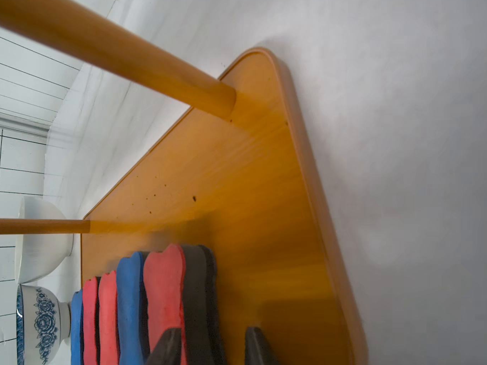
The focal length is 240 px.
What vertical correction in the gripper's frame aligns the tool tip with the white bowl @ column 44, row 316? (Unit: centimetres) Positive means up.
-17.6
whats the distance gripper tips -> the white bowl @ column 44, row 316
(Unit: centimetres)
32.5
